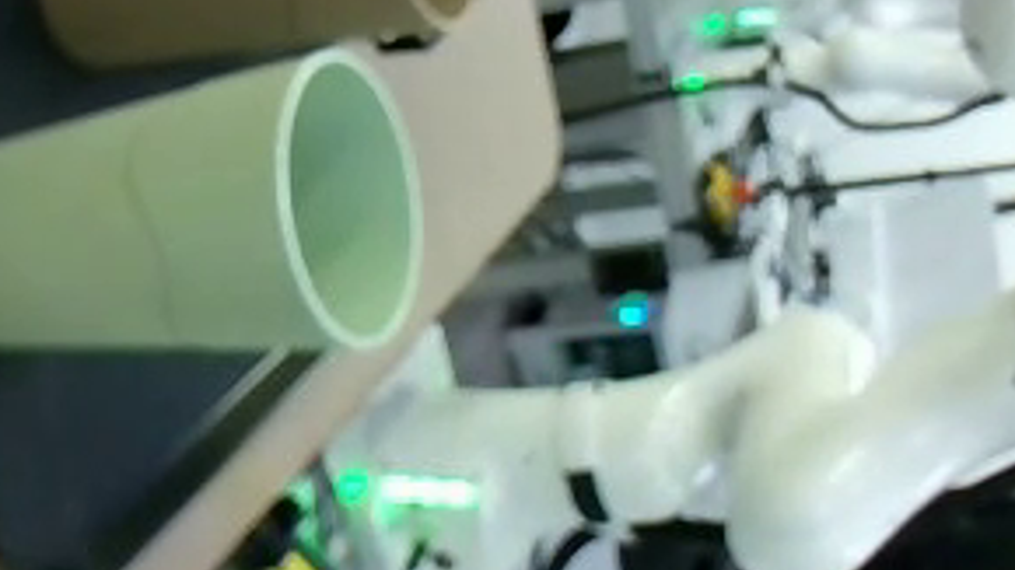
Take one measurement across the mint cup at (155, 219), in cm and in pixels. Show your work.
True size ≈ 7.3 cm
Opposite edges: (155, 99), (155, 347)
Apparent size = 347 - 99 = 248 px
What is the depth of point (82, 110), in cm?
50.0
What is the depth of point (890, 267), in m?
2.45
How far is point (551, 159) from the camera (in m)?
1.05
